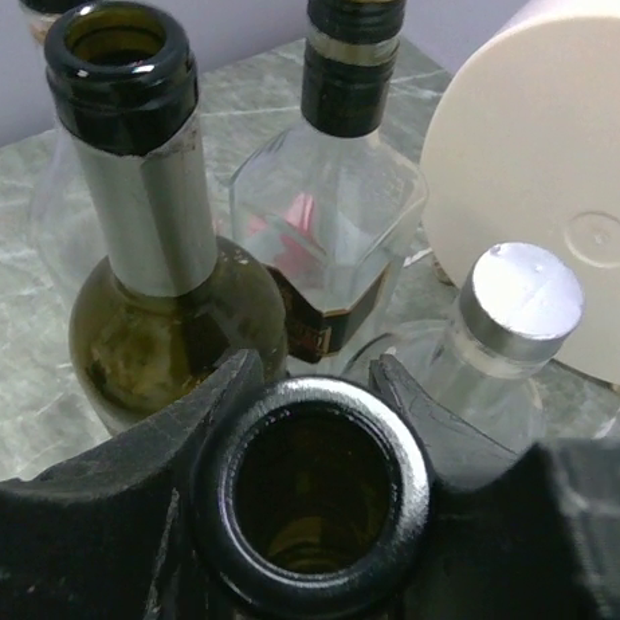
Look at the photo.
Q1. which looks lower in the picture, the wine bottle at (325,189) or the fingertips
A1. the fingertips

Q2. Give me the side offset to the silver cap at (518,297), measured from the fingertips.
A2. right by 5.5 cm

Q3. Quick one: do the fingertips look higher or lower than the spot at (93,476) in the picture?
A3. higher

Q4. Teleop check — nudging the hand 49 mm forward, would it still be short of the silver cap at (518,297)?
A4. no

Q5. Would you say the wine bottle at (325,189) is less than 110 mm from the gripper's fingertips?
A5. yes

